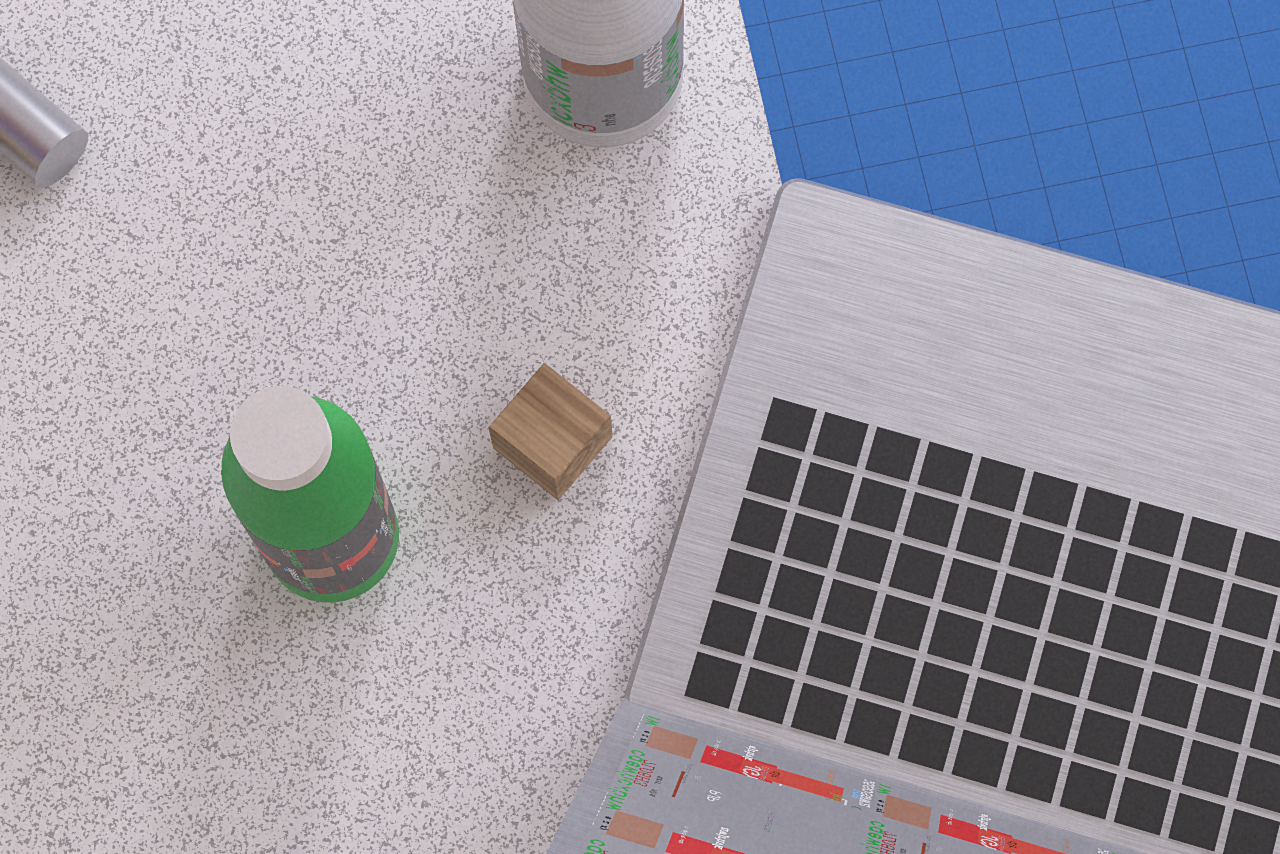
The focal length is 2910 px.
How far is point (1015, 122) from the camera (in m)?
1.07
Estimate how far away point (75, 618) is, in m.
1.02
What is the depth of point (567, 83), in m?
1.01
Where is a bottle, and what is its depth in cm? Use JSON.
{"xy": [309, 494], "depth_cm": 91.2}
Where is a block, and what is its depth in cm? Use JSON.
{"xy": [551, 431], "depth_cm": 100.9}
